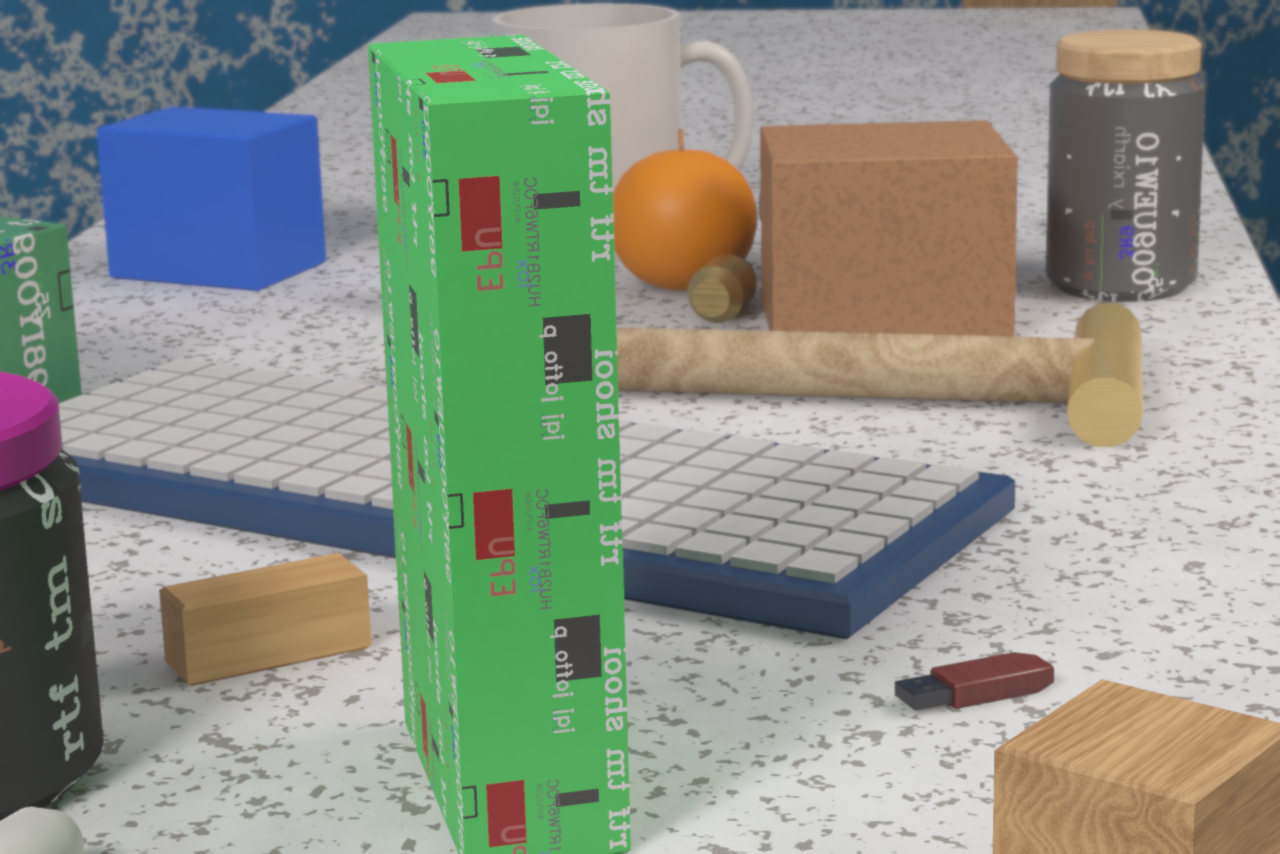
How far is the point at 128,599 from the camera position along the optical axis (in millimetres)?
800

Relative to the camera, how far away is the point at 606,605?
60.3 centimetres

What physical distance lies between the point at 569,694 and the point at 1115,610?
0.229 metres

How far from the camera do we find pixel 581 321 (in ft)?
1.908

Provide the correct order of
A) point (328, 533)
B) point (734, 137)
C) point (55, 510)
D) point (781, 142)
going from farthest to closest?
point (734, 137)
point (781, 142)
point (328, 533)
point (55, 510)

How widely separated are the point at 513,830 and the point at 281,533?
26.0cm

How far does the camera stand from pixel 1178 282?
112.8cm

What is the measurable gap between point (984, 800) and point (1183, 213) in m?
0.532

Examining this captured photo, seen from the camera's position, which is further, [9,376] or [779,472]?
[779,472]

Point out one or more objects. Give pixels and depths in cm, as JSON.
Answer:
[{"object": "box", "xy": [889, 228], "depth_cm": 105.2}, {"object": "jar", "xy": [1125, 165], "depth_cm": 110.6}]

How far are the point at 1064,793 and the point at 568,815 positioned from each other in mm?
127

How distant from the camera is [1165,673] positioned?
0.723 m

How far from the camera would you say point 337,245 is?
127.8 centimetres

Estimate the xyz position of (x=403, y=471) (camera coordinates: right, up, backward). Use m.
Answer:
(-0.061, -0.011, -0.655)

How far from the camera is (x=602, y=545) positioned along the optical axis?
0.598 meters

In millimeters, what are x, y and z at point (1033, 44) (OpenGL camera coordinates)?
(287, 279, -1863)

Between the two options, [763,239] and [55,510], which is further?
[763,239]

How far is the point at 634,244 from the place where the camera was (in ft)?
3.758
